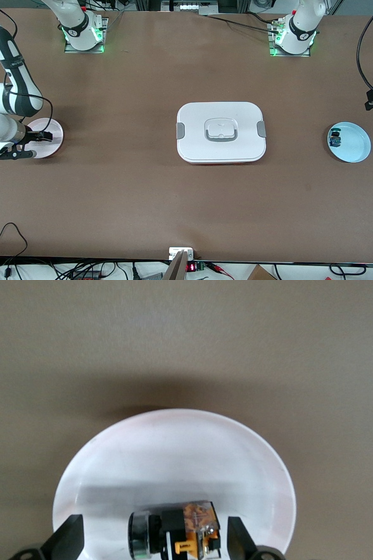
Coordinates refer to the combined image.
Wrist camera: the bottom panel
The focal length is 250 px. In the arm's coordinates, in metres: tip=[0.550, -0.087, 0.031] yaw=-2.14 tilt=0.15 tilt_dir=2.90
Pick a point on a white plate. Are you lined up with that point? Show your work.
White plate: pixel (179, 444)
Where the gripper would land: (157, 495)
Offset right in the picture ≈ 0.017 m
Offset up in the picture ≈ 0.043 m
Picture right, in the arm's axes = (cos(yaw), sin(yaw)) = (cos(-2.14), sin(-2.14)) = (-0.539, -0.842)
Picture up, in the arm's axes = (-sin(yaw), cos(yaw)) = (0.842, -0.539)
Move = offset right × picture right + offset up × picture up = 0.017 × (-0.539, -0.842) + 0.043 × (0.842, -0.539) = (0.027, -0.037) m
Target = tip + move = (0.550, -0.087) + (0.027, -0.037) = (0.577, -0.124) m
Distance to move = √(0.027² + (-0.037)²) = 0.046 m
Lined up (within 0.02 m)? 0.046 ≥ 0.02, so no
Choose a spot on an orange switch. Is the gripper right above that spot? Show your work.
Orange switch: pixel (175, 537)
Where the gripper would land: (157, 495)
Offset right in the picture ≈ 0.012 m
Offset up in the picture ≈ -0.016 m
Picture right, in the arm's axes = (cos(yaw), sin(yaw)) = (cos(-2.14), sin(-2.14)) = (-0.539, -0.842)
Picture up, in the arm's axes = (-sin(yaw), cos(yaw)) = (0.842, -0.539)
Move = offset right × picture right + offset up × picture up = 0.012 × (-0.539, -0.842) + (-0.016) × (0.842, -0.539) = (-0.020, -0.001) m
Target = tip + move = (0.550, -0.087) + (-0.020, -0.001) = (0.530, -0.088) m
Distance to move = √((-0.020)² + (-0.001)²) = 0.02002 m
Lined up (within 0.02 m)? 0.02002 ≥ 0.02, so no
